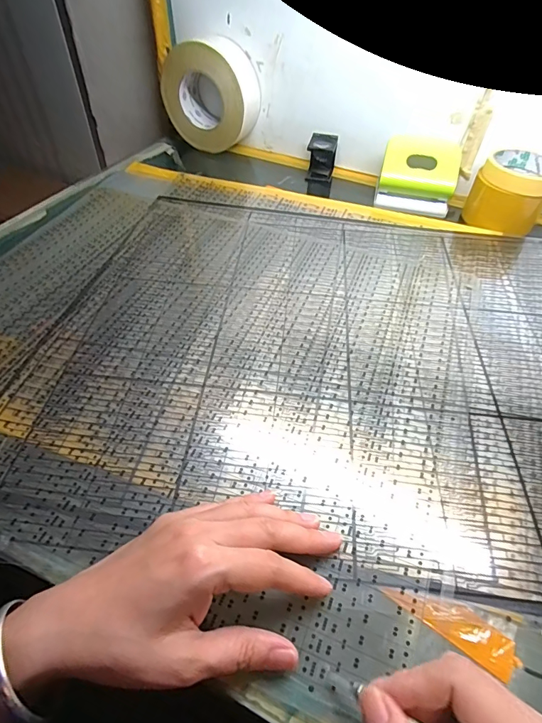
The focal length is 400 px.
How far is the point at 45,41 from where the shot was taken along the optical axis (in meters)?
0.910

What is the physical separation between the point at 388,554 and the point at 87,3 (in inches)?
38.62

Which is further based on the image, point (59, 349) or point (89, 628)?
point (59, 349)

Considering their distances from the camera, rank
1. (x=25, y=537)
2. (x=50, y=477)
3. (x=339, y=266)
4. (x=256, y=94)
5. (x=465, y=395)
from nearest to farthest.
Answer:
1. (x=25, y=537)
2. (x=50, y=477)
3. (x=465, y=395)
4. (x=339, y=266)
5. (x=256, y=94)

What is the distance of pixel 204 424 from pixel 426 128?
530 millimetres

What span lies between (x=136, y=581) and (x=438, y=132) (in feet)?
2.076

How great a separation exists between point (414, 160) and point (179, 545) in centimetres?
55.4

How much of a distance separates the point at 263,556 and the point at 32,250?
0.439 metres

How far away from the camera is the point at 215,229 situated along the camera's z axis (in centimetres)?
51.1

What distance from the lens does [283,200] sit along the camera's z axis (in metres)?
0.564

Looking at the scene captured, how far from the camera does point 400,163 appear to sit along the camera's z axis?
0.546 metres

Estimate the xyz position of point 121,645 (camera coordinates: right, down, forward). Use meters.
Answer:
(-0.069, 0.132, 0.184)

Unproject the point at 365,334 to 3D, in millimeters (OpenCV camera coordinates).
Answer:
(91, -26, 387)

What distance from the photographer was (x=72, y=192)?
1.858 ft

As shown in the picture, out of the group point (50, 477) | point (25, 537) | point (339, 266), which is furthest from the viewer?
point (339, 266)

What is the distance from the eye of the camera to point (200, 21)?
61.8cm

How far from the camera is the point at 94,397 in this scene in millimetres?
328

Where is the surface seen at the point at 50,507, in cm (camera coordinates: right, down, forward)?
(-14.9, 9.8, 26.8)

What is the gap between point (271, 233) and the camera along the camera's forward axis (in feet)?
1.663

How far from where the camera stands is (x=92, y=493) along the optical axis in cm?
27.5

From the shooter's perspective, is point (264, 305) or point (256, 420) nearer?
point (256, 420)

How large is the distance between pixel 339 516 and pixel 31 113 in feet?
4.043

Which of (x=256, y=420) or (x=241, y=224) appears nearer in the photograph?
(x=256, y=420)
